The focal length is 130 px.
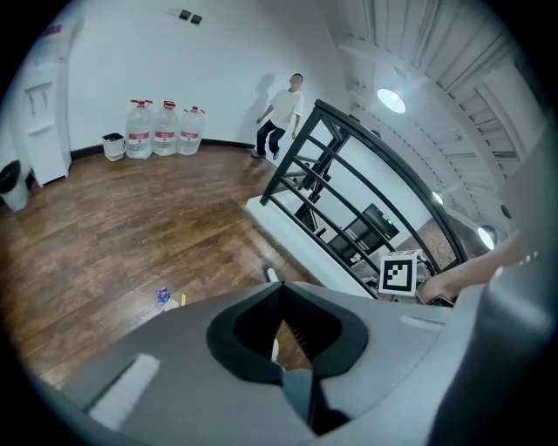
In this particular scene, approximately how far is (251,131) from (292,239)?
80.75 inches

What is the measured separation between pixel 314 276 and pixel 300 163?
874 mm

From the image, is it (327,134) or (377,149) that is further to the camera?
(327,134)

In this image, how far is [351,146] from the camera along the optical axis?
372.8cm

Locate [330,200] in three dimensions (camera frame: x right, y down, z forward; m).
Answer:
(2.070, -0.725, 5.018)

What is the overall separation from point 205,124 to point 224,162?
583 millimetres

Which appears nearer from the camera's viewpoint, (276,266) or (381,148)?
(381,148)

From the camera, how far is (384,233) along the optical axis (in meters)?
4.865

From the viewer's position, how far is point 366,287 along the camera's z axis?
2.880ft

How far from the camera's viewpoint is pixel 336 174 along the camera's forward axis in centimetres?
448.2

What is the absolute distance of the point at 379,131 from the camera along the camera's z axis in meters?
3.566

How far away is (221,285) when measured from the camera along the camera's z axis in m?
0.627

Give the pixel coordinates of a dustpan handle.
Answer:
(272, 275)

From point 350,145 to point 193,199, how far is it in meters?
4.743

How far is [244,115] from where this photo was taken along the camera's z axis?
1.689 meters

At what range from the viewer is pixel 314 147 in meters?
3.205

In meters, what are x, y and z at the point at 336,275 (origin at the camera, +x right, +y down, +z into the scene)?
(0.460, 0.458, 0.962)
